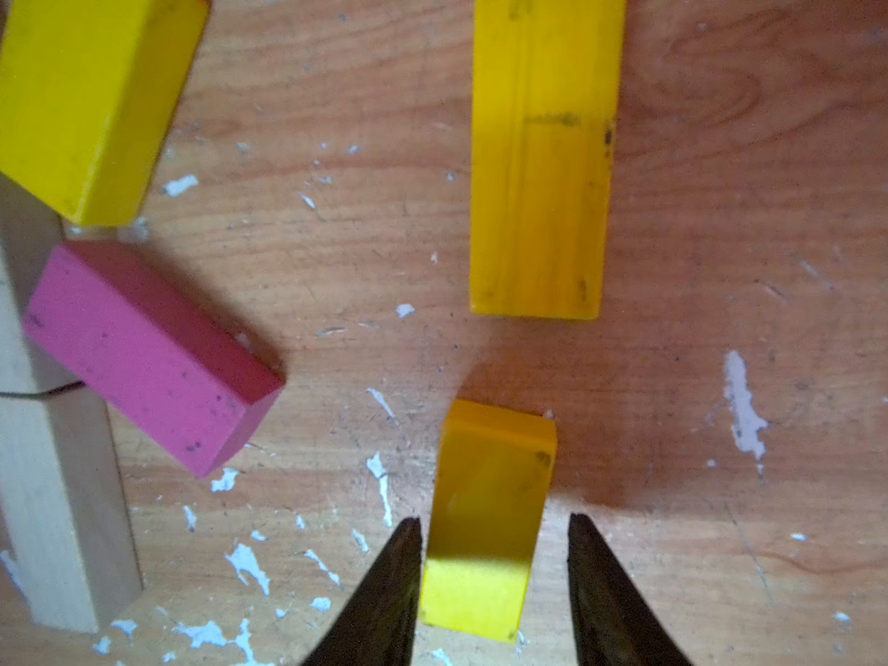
Input: Is the small yellow block at (x=495, y=462) within 0.03 metres of the gripper's line of approach?
a) No
b) Yes
Output: b)
Input: Is the magenta block at (x=148, y=356) within 0.04 metres of the gripper's line of approach?
a) No
b) Yes
Output: a)
Input: The magenta block at (x=148, y=356) — how far ahead of the fingertips along the approach axis?
a) 0.068 metres
b) 0.020 metres
c) 0.037 metres
Output: b)
